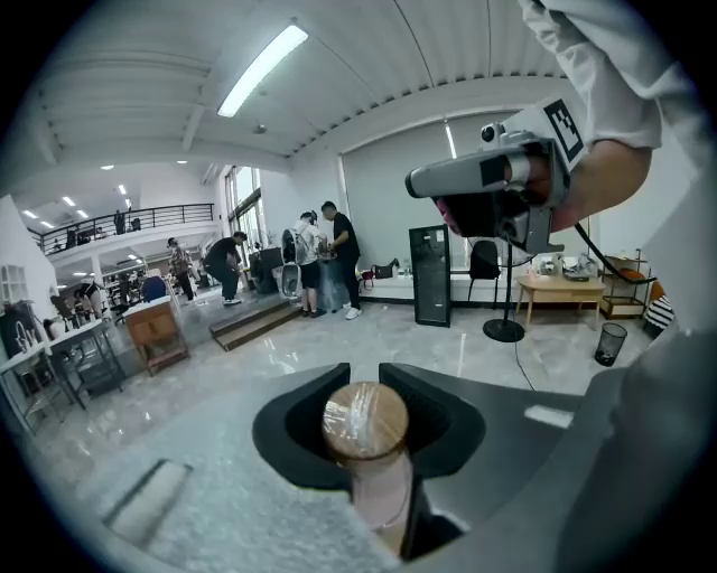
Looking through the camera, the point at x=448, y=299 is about 1.61 meters away.
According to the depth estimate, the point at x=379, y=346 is 1.58 meters from the camera.
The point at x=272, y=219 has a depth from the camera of 3.58 meters.
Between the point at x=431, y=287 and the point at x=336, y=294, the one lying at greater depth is the point at x=336, y=294.
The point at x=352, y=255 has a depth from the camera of 2.37 meters.
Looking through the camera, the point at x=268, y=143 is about 2.14 meters away.
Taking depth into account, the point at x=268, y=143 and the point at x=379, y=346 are 3.48 meters apart.
